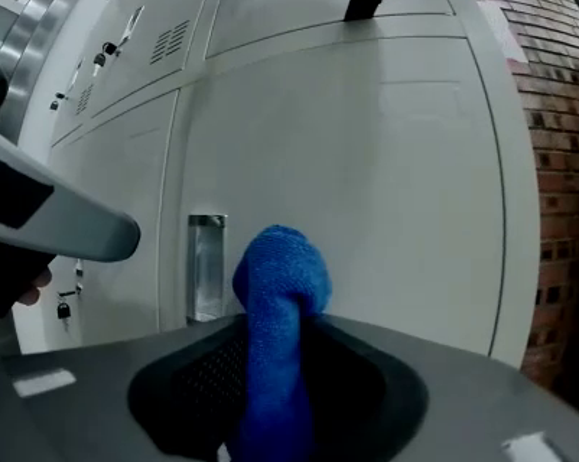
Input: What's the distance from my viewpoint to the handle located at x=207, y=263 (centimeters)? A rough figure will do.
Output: about 19 centimeters
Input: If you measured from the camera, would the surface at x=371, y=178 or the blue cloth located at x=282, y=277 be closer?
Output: the blue cloth located at x=282, y=277
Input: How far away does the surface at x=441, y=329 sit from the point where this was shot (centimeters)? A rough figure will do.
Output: about 12 centimeters
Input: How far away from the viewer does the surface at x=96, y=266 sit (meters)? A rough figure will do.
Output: about 0.26 meters
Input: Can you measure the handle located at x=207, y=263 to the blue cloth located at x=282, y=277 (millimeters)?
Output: about 118 millimeters
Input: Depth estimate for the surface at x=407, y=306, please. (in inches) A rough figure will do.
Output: about 5 inches
